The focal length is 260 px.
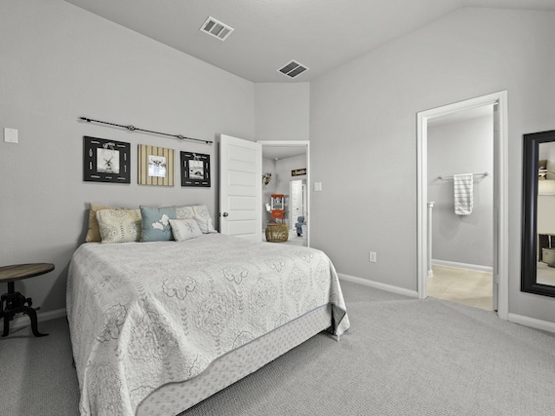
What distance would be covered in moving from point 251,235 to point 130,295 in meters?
2.92

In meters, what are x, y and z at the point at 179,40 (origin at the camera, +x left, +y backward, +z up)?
(1.21, -3.20, 2.08)

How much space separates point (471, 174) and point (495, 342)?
3321mm

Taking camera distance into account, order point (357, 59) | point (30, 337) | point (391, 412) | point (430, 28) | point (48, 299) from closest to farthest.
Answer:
1. point (391, 412)
2. point (30, 337)
3. point (48, 299)
4. point (430, 28)
5. point (357, 59)

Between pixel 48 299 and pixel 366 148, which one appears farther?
pixel 366 148

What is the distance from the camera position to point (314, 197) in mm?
4170

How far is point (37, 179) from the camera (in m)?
2.40

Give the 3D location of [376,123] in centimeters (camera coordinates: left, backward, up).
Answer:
(-129, -342, 111)

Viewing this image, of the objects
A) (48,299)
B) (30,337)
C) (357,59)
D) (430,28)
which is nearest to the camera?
(30,337)

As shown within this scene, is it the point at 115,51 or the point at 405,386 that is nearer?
the point at 405,386

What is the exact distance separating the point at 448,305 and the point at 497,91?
2.20 m

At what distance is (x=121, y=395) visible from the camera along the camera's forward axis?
0.96 metres

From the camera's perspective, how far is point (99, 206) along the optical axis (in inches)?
104

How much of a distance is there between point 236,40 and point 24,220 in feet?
9.68

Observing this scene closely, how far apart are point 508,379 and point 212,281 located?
1.88m

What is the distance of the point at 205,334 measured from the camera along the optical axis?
1.31 metres

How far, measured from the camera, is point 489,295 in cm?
310

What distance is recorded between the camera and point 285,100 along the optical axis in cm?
424

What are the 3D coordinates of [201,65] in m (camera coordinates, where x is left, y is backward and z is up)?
(1.08, -3.66, 2.01)

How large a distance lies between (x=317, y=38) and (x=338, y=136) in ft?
4.20

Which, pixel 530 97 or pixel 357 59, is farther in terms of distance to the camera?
pixel 357 59

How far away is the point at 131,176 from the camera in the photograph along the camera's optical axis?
118 inches

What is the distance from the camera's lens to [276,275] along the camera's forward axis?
5.51 ft
